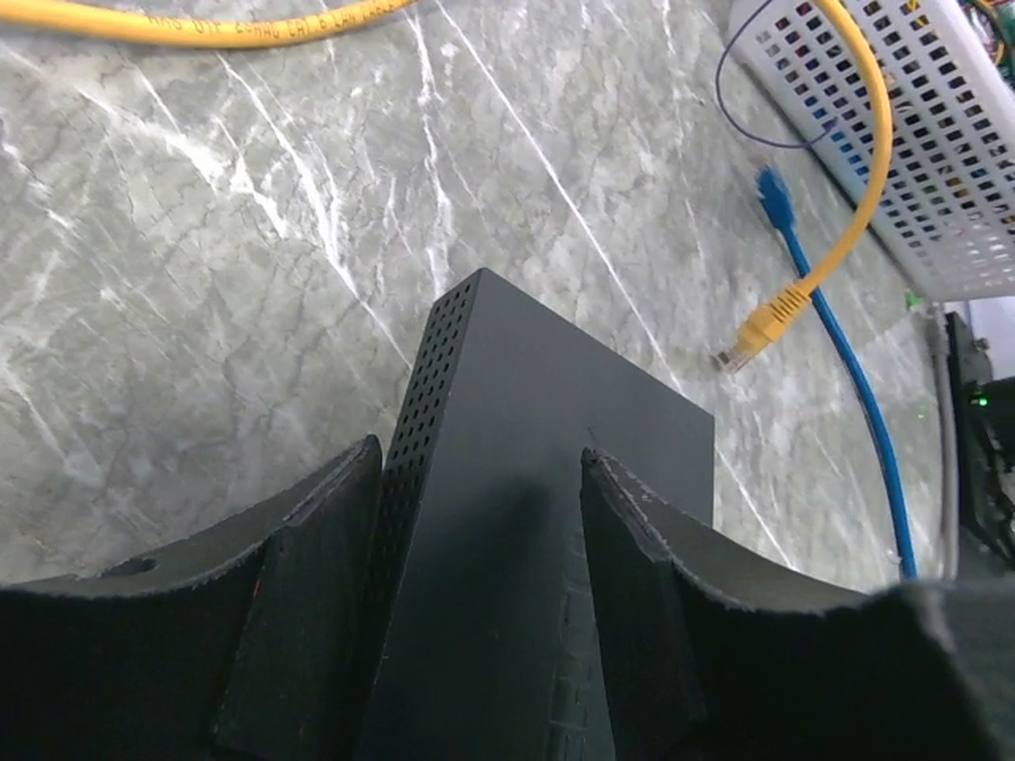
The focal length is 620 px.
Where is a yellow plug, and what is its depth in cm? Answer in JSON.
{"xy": [763, 328], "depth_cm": 25.1}
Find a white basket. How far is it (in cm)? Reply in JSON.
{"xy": [946, 213], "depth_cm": 40.8}
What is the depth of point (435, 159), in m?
0.201
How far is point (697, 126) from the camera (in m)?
0.328
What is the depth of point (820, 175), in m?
0.426
